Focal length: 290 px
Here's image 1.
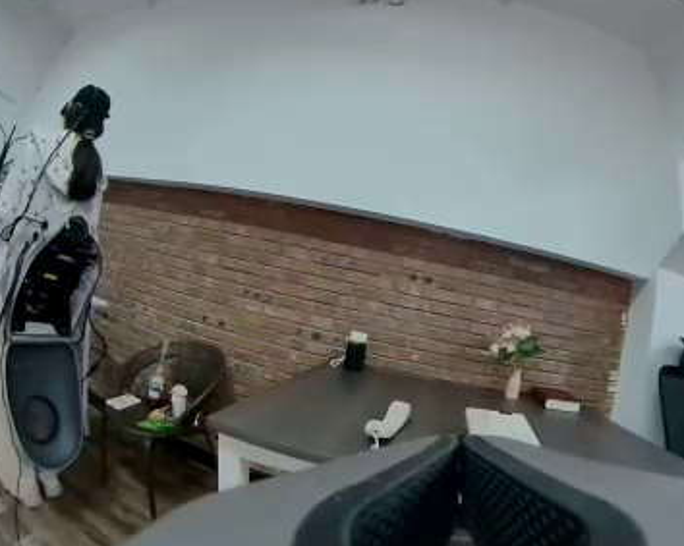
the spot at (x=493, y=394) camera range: 102.8 centimeters.
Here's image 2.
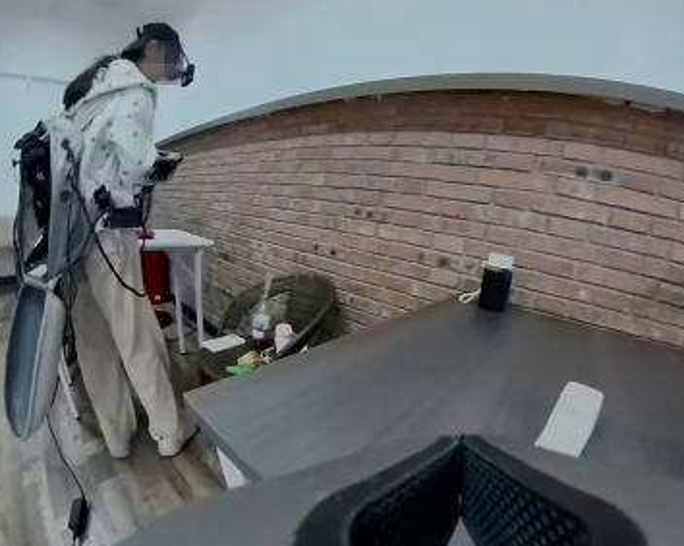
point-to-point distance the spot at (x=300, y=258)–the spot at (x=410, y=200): 63.0 centimeters.
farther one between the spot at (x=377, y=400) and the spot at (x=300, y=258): The spot at (x=300, y=258).
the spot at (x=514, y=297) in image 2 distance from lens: 76.7 centimeters.
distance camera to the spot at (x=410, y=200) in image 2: 100.8 centimeters.
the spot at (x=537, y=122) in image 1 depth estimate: 110.0 centimeters.
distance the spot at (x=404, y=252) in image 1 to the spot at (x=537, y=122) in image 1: 92.7 centimeters.
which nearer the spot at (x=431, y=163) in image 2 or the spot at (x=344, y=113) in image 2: The spot at (x=431, y=163) in image 2.
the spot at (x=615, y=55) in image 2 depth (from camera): 41.1 centimeters.
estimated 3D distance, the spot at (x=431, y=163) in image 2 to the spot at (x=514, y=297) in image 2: 54.3 centimeters.
